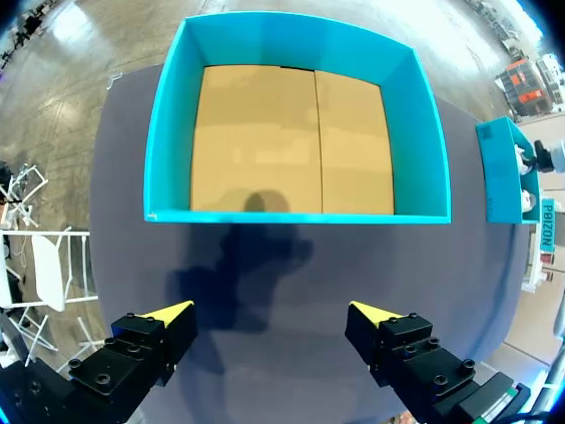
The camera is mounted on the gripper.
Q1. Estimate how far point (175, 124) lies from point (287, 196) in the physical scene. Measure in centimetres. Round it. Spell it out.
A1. twenty centimetres

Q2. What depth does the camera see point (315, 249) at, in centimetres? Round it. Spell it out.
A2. thirty-four centimetres

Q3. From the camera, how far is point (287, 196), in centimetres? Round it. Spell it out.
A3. thirty-four centimetres

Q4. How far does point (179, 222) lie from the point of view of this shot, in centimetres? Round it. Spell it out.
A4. eighteen centimetres

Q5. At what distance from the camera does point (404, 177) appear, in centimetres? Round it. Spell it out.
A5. thirty-three centimetres

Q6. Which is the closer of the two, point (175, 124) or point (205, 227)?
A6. point (175, 124)

